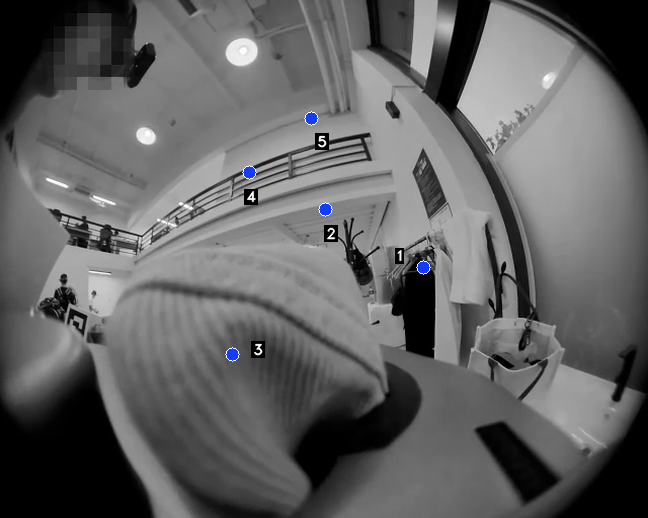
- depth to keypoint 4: 2.6 m
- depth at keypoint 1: 0.8 m
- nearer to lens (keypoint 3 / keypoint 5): keypoint 3
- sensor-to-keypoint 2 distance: 2.1 m
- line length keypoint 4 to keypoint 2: 1.8 m
